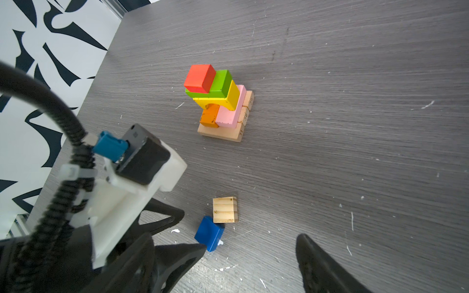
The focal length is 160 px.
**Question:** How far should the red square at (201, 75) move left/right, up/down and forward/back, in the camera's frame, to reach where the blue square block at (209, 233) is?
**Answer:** 0.9 cm to the right, 18.5 cm down, 1.2 cm forward.

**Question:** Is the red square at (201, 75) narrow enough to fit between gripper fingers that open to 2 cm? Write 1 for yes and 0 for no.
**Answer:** 0

